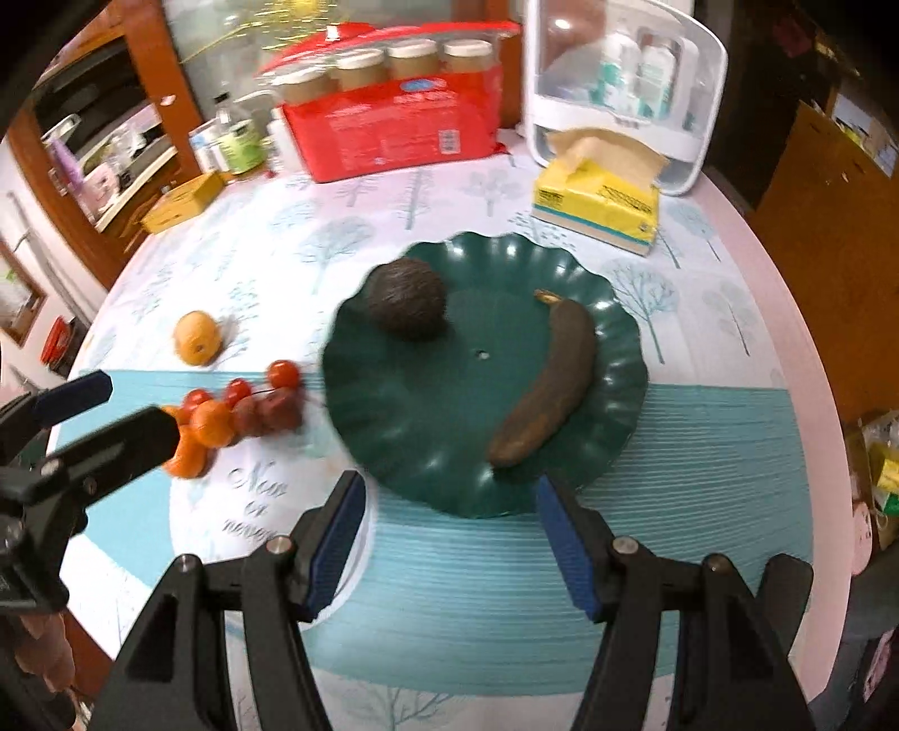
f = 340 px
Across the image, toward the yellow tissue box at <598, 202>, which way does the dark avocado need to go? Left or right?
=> Right.
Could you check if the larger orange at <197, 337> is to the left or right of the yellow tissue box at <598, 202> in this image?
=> Left.
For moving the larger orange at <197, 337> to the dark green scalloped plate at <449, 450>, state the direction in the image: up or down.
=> Down.
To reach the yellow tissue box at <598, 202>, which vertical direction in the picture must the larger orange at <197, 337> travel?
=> Up.
